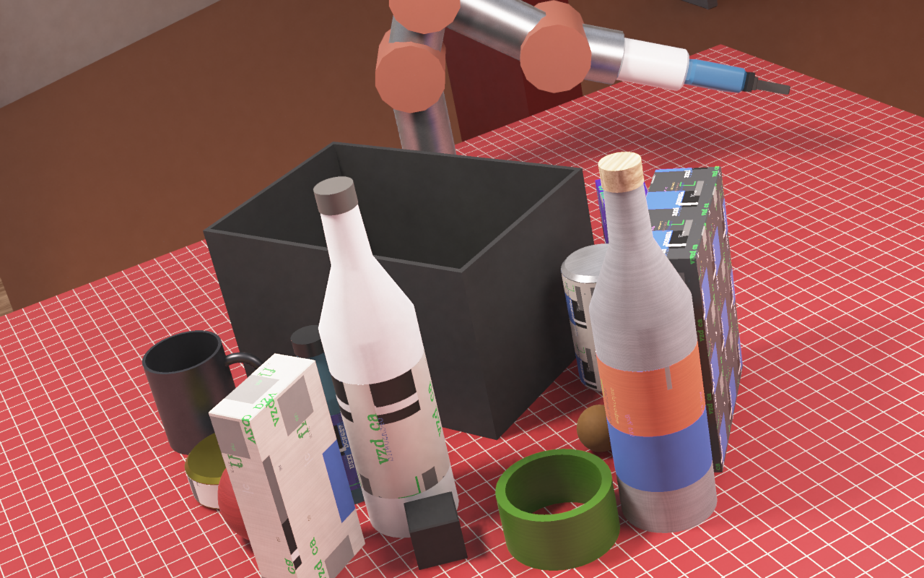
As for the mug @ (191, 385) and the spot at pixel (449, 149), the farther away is the spot at pixel (449, 149).
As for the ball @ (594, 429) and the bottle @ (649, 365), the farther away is the ball.
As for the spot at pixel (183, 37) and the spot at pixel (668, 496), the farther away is the spot at pixel (183, 37).
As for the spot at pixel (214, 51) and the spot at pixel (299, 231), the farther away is the spot at pixel (214, 51).
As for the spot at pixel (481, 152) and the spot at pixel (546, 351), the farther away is the spot at pixel (481, 152).
